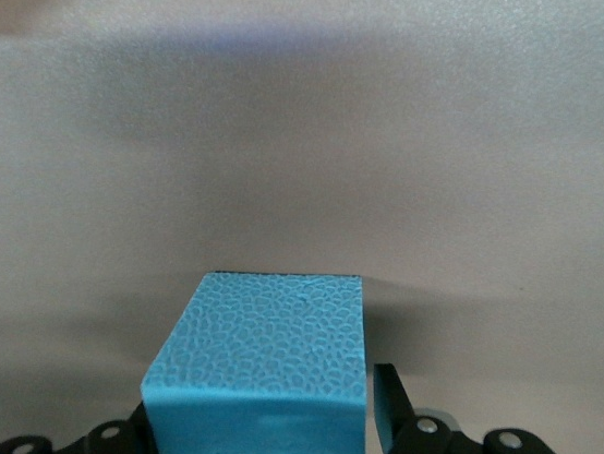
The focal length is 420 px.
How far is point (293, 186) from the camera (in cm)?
14.2
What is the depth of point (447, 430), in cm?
10.9
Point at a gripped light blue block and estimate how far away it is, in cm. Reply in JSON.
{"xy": [254, 386], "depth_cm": 10.7}
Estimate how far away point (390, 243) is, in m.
0.147
